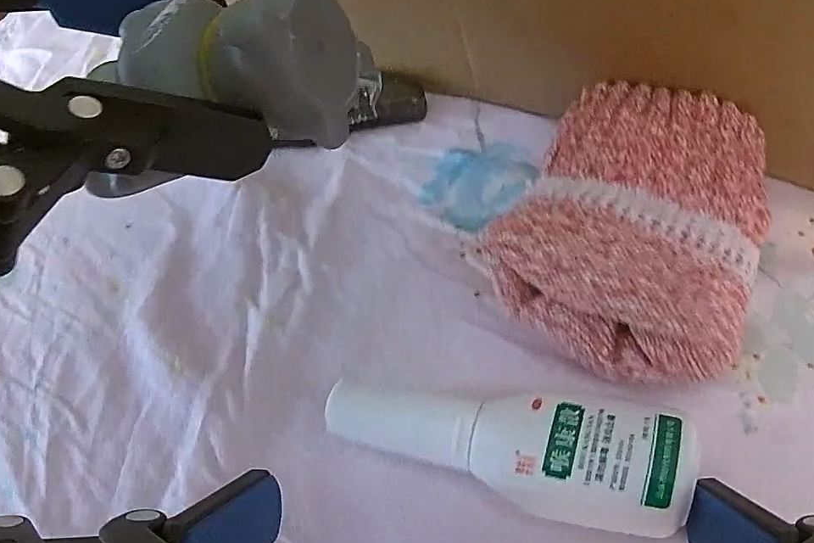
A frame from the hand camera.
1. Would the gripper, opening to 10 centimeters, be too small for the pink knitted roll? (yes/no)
No.
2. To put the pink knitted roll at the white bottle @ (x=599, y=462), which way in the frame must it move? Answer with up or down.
Down.
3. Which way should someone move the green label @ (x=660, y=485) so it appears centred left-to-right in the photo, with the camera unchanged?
Left.
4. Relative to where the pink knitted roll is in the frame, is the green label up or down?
Down.
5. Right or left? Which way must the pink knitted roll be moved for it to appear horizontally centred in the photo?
Left.
